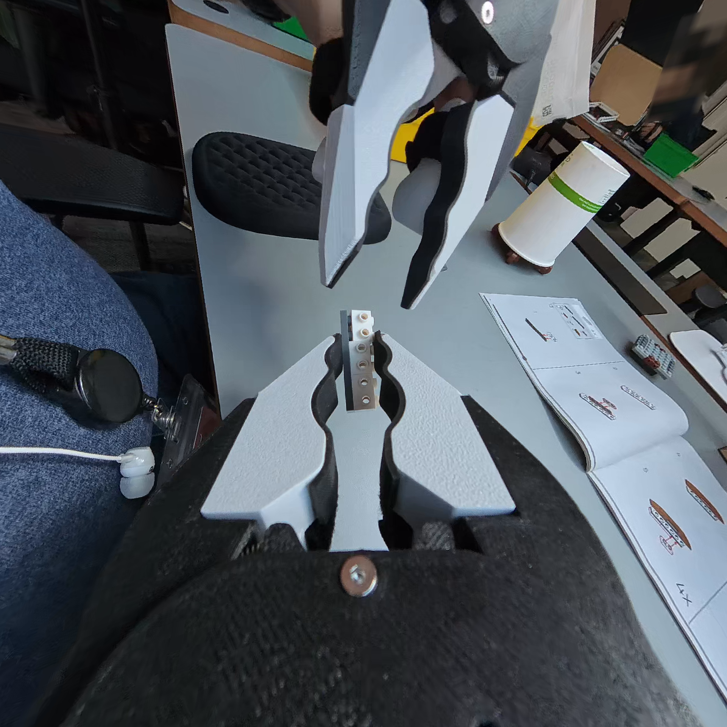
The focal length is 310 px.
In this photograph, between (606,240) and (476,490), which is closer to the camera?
(476,490)

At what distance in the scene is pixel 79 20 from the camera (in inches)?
26.39

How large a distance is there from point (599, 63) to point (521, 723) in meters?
3.052

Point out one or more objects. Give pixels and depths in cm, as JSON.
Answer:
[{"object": "small lego assembly", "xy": [360, 362], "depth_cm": 13.9}, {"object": "open instruction booklet", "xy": [613, 417], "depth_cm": 27.9}, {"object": "paper cup", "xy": [558, 204], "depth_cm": 34.0}]

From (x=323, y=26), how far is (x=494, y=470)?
0.202 meters

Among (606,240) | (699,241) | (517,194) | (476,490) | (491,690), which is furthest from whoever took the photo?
(699,241)

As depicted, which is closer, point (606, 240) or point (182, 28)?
point (182, 28)

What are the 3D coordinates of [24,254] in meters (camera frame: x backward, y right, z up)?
(-0.122, -0.135, 0.043)

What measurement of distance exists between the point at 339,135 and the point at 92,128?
1252mm

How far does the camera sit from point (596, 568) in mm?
54

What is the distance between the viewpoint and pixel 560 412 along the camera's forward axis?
0.870ft

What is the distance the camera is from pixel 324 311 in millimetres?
238

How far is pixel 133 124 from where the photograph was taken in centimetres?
100.9

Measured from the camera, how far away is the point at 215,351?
0.189 m

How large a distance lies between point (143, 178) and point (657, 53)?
7.359ft

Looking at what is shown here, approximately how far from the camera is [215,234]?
0.239 meters

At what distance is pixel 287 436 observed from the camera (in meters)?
0.081

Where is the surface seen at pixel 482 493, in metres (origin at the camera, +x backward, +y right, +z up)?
(-0.067, 0.026, -0.029)
